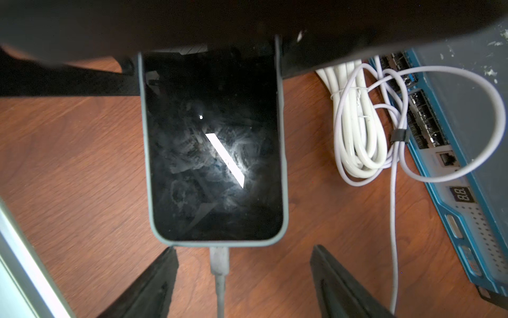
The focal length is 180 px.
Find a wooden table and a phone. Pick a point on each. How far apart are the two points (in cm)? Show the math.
Wooden table: pixel (69, 164), depth ≈ 15.7 cm
Phone: pixel (214, 143), depth ≈ 9.3 cm
Offset in the image plane ≈ 14.2 cm
Depth offset = 15.7 − 9.3 = 6.4 cm
Straight-line distance = √(offset in the image plane² + depth offset²) = √(14.2² + 6.4²) = 15.6 cm
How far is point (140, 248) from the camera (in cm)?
15.7
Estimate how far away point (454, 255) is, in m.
0.20
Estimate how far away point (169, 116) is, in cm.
9.5
